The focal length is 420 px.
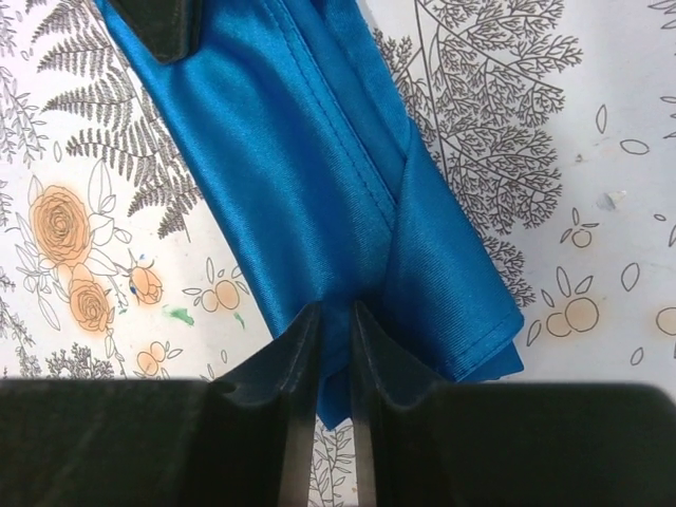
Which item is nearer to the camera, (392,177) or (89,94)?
(392,177)

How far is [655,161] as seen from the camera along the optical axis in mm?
119

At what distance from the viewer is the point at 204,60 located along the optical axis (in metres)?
0.151

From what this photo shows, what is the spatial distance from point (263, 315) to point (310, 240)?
0.035 metres

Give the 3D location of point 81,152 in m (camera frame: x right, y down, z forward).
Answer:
(-0.119, -0.049, 0.190)

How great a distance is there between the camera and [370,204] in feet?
0.458

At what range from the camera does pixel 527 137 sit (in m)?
0.129

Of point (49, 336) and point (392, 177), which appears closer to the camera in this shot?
point (392, 177)

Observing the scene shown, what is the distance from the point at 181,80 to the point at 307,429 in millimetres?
132

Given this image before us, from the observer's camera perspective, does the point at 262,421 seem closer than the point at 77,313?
Yes

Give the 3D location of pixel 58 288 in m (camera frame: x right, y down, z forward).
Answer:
(-0.143, 0.016, 0.211)

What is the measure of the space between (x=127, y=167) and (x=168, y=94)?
0.148 feet

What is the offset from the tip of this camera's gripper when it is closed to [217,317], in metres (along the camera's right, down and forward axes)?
(-0.051, 0.007, 0.031)

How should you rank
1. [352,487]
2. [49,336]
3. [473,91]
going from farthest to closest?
1. [49,336]
2. [352,487]
3. [473,91]

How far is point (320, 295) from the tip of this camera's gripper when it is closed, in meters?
0.008

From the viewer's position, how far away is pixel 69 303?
0.210 m

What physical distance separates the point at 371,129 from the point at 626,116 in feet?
0.247

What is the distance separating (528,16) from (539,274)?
0.079 metres

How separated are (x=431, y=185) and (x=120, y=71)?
0.141 meters

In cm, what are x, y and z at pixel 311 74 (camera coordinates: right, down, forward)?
(-0.9, -6.1, 13.7)

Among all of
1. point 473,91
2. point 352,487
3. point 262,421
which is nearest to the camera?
point 262,421

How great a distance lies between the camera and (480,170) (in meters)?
0.135

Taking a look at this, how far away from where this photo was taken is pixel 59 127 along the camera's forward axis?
0.192 m

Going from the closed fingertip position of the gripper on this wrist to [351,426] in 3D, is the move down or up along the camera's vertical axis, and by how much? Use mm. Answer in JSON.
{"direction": "down", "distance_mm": 49}

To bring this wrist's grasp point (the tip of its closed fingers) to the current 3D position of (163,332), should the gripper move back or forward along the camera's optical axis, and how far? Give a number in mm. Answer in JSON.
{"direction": "forward", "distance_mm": 43}

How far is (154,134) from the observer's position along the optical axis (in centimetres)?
17.5

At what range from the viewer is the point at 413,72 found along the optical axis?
0.449ft
